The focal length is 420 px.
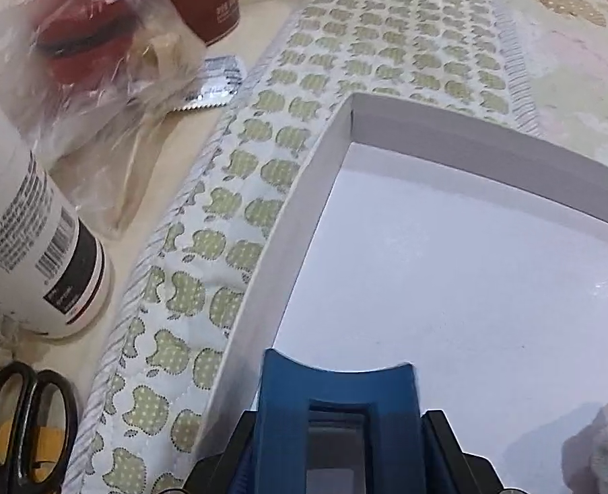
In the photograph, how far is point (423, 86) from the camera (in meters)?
0.242

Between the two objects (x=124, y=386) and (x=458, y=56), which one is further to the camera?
(x=458, y=56)

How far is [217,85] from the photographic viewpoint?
0.249 metres

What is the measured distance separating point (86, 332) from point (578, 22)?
0.509m

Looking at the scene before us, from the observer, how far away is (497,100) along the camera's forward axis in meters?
0.236

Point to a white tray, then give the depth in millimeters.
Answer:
(318, 214), 183 millimeters

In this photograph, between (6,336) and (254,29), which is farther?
(254,29)

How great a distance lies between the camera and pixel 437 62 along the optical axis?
0.258 meters

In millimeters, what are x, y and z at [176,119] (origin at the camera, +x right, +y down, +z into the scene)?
(-78, -79, 237)

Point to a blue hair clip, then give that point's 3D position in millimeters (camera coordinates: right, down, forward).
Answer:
(339, 456), at (11, 73, 132)

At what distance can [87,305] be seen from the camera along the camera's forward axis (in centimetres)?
16.0

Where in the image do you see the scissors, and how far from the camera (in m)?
(25, 441), 0.133 m

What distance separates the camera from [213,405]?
0.374 ft

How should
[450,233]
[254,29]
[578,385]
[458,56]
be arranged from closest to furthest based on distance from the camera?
1. [578,385]
2. [450,233]
3. [458,56]
4. [254,29]

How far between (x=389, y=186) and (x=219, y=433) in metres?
0.134

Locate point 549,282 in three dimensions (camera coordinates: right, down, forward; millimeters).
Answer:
(111, 13, 164)

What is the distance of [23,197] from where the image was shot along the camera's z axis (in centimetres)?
11.6

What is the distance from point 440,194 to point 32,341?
205 mm

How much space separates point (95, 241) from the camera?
0.549ft

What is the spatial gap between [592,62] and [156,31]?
1.135 ft
